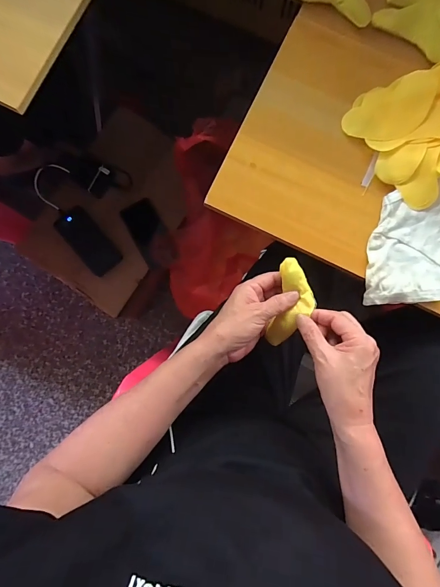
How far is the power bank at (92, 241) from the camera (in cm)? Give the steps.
Edges: (60, 211), (110, 270)
True span ≈ 17.2 cm
Span in the image = √((110 - 60)² + (270 - 211)²) = 77 px
Focal length ≈ 320 px
Distance = focal length · true span / span in the image = 320 · 17.2 / 77 = 71.5 cm
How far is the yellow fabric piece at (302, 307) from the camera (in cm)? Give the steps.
Edges: (294, 258), (275, 346)
True span ≈ 10.8 cm
Span in the image = √((294 - 275)² + (346 - 258)²) = 90 px
Distance = focal length · true span / span in the image = 320 · 10.8 / 90 = 38.4 cm
